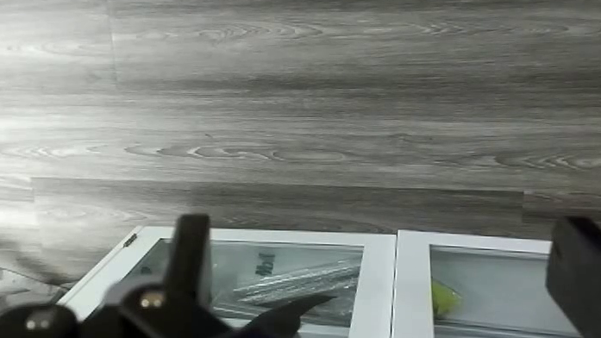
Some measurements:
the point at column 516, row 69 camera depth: 1.37 m
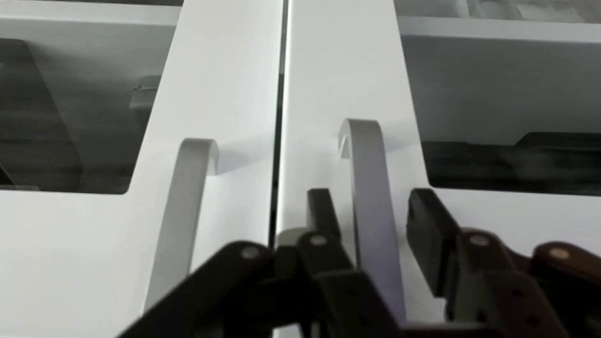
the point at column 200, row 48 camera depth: 0.26 m
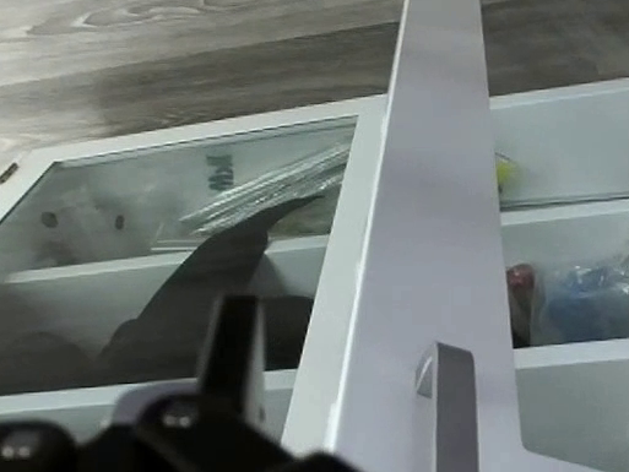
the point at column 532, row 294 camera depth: 0.99 m
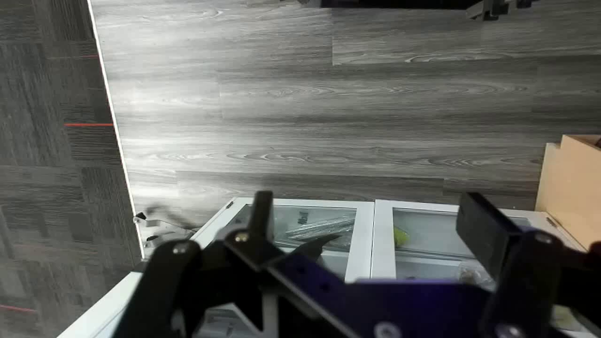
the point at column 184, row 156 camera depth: 1.66 m
